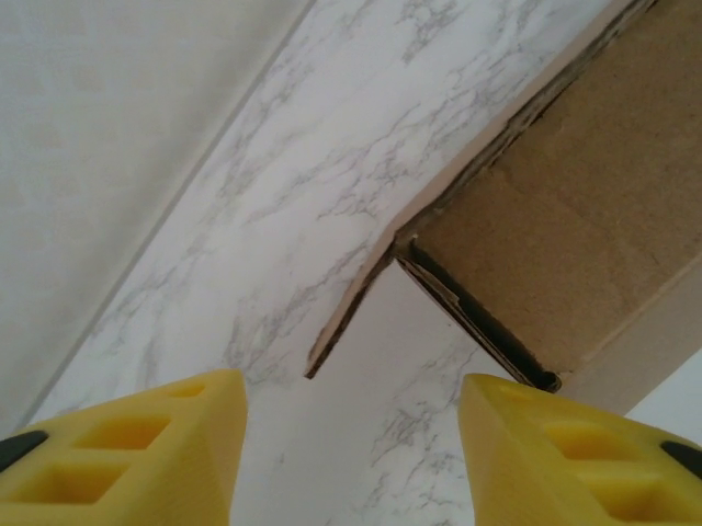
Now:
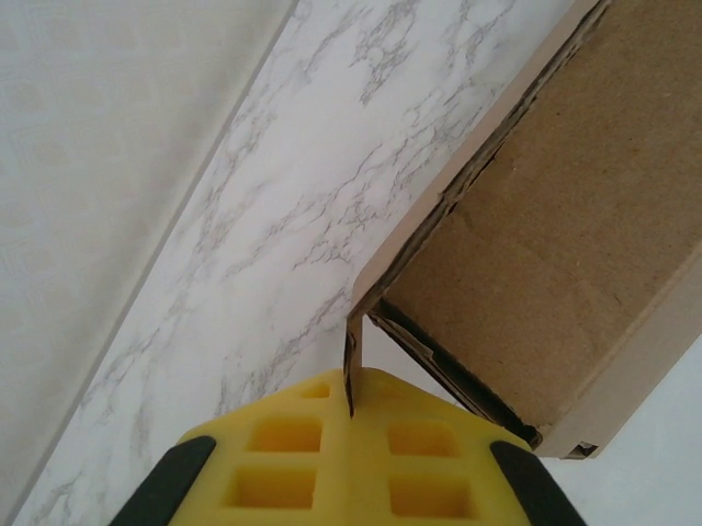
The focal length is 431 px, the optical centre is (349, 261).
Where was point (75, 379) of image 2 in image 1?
[87, 310]
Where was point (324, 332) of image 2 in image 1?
[342, 282]
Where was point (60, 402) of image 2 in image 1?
[71, 330]
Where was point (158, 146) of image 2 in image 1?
[191, 87]
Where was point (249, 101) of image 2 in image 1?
[287, 52]
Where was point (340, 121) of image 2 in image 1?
[379, 78]
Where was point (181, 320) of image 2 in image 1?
[198, 261]
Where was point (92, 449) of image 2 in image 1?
[100, 377]
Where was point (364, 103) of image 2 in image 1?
[406, 62]
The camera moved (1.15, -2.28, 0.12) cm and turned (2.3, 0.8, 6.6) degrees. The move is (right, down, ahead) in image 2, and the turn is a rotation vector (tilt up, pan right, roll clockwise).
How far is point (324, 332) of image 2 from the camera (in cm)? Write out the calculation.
Same point in image 1: (342, 282)
Lens distortion: small
Corrected for the turn = (342, 282) rotated by (-2.3, -0.8, -6.6) degrees = (339, 300)
Shift in y = 300 - 332 = -32 px
Pixels from centre = 300 - 261 = 39 px
Depth = (focal length * move down - pixels from centre * move ahead) / shift = (431 * (-2.28) - 39 * 0.12) / (-32) = (-982.68 - 4.68) / (-32) = -987.36 / (-32) = 30.9 cm
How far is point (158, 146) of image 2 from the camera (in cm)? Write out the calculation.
Same point in image 1: (191, 87)
Lens distortion: small
Corrected for the turn = (191, 87) rotated by (-2.3, -0.8, -6.6) degrees = (169, 125)
Shift in y = 125 - 146 = -21 px
Pixels from centre = 125 - 261 = -136 px
Depth = (focal length * move down - pixels from centre * move ahead) / shift = (431 * (-2.28) - (-136) * 0.12) / (-21) = (-982.68 - (-16.32)) / (-21) = -966.36 / (-21) = 46.0 cm
